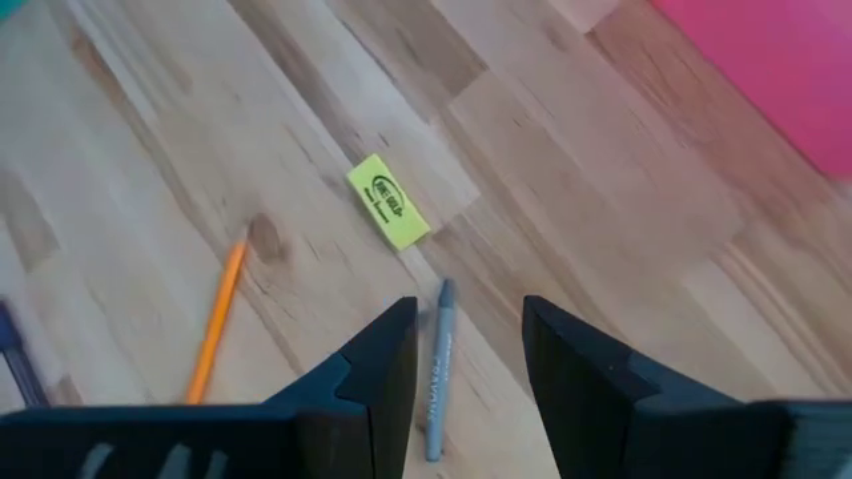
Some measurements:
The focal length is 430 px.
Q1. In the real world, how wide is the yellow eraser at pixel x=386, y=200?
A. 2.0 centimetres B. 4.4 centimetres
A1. A. 2.0 centimetres

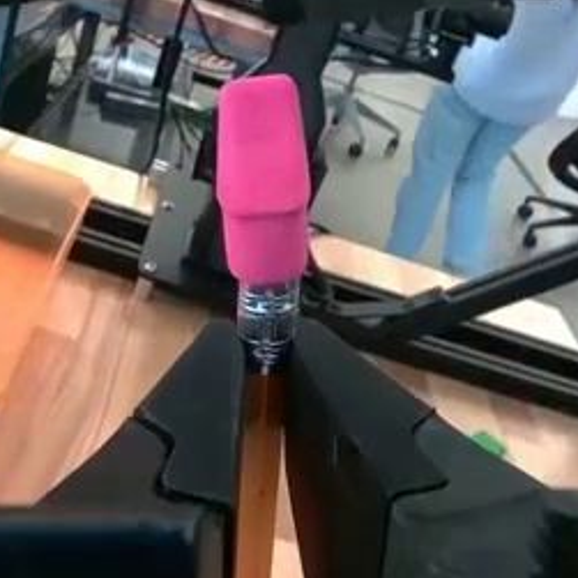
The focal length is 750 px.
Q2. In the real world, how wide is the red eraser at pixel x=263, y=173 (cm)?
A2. 1.1 centimetres

